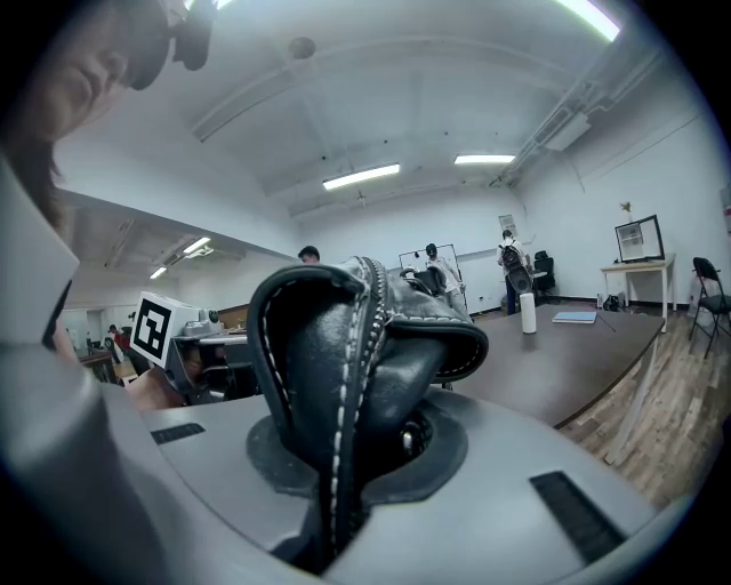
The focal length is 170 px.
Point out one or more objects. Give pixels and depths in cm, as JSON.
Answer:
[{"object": "backpack", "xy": [354, 331], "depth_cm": 7.3}]

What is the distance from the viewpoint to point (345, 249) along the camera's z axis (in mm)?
3910

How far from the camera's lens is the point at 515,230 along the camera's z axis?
337.3cm

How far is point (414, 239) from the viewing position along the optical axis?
3725 millimetres

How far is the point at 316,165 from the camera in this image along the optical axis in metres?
2.591

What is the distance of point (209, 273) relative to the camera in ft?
14.739

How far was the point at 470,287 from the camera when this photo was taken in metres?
3.629

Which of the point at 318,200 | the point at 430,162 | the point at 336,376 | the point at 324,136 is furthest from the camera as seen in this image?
the point at 318,200

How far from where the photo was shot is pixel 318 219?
3978 millimetres

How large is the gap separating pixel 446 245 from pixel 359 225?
2.016 metres

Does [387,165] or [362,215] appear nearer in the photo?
[387,165]

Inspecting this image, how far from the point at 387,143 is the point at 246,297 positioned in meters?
5.007

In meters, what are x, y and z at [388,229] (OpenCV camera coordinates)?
(0.542, -1.377, 3.787)

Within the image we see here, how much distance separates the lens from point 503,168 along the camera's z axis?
272.7 centimetres

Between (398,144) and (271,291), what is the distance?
11.418 feet

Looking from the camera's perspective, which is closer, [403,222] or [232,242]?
[232,242]

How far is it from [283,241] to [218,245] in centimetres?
198.6

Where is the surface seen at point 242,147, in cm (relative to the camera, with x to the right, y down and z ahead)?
(-181.7, -210.4, 180.1)
